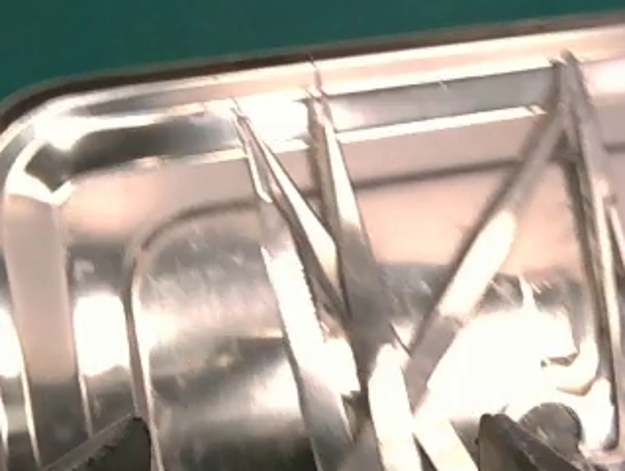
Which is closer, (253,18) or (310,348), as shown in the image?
(310,348)

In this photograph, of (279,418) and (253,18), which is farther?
(253,18)

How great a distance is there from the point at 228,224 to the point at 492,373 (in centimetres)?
8.4

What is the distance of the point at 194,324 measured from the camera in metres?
0.206

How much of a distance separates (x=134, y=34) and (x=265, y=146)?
4.9 centimetres

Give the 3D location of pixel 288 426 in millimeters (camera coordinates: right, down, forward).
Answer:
(-6, 51, 201)

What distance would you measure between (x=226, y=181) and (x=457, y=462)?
0.326 ft

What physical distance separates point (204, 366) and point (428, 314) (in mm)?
62

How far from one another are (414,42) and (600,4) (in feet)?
0.202

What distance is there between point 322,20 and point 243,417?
0.115 metres

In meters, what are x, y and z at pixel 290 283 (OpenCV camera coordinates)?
(-0.006, 0.013, 0.210)

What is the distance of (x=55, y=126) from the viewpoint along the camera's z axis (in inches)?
8.26

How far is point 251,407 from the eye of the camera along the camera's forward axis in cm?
20.2

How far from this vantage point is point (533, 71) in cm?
22.7

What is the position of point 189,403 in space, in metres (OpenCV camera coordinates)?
(-0.032, 0.044, 0.201)

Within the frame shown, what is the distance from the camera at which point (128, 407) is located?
7.85 inches

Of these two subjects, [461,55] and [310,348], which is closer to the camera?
[310,348]

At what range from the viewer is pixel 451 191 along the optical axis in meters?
0.218

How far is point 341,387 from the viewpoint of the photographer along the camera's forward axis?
204mm

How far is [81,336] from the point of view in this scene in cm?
20.3

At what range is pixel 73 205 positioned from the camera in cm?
21.0
